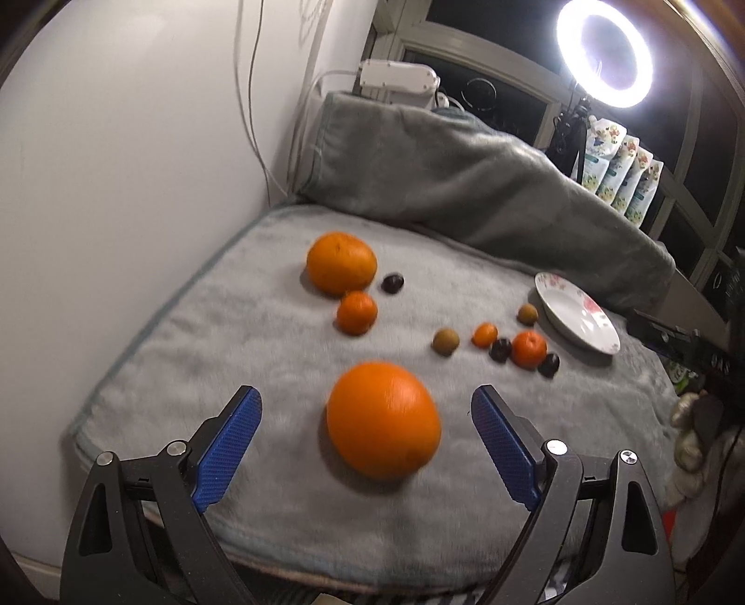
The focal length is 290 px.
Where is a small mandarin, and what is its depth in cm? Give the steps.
Position in the image: (356, 313)
Opposite edges: (347, 335), (366, 292)
Size in pixels = sqrt((366 - 347)^2 + (335 - 292)^2) = 47 px
Actual size ≈ 4.1 cm
Distance from the camera = focal length * actual size / size in pixels = 290 * 4.1 / 47 = 25.3 cm
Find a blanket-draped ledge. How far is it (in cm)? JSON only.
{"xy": [466, 172], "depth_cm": 38.1}
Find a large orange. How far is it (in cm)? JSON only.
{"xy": [383, 420], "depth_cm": 13.6}
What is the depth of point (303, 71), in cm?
32.3
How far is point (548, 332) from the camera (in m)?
0.334
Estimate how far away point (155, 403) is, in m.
0.151
